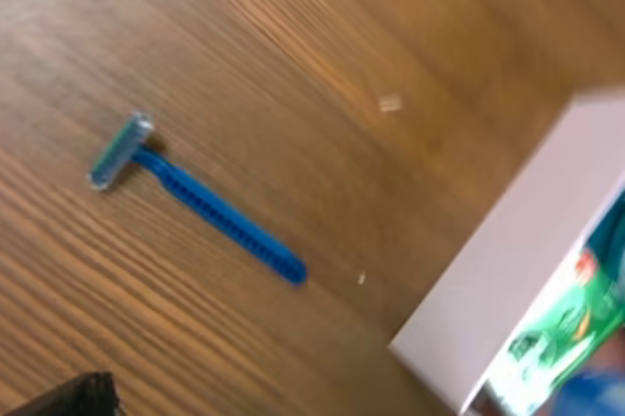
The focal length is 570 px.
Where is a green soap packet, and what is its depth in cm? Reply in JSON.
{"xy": [559, 337], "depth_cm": 30.0}
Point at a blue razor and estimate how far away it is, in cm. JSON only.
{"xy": [125, 151], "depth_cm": 27.1}
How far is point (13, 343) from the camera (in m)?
0.26
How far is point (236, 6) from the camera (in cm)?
28.9
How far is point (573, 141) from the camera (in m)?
0.32
